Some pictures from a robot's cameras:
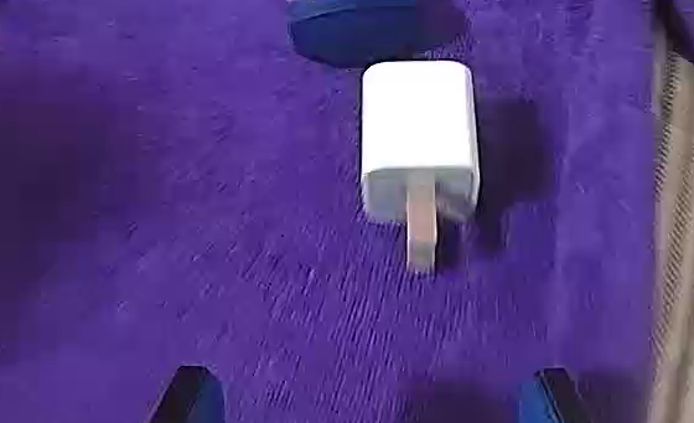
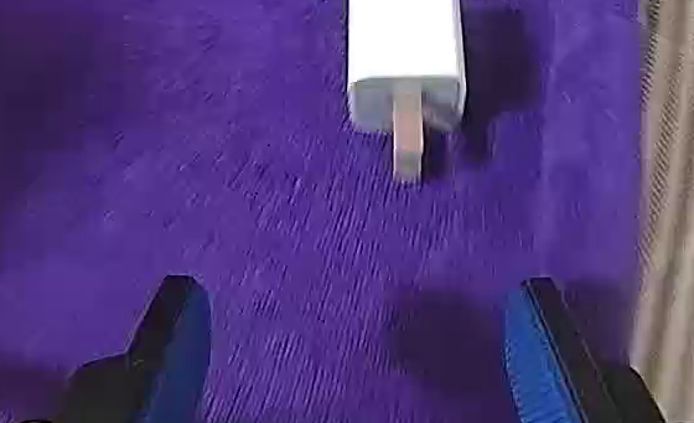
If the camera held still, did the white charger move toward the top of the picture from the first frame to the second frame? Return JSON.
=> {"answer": "yes"}
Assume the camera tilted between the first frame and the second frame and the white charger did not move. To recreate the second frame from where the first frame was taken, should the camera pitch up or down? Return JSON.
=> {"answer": "down"}
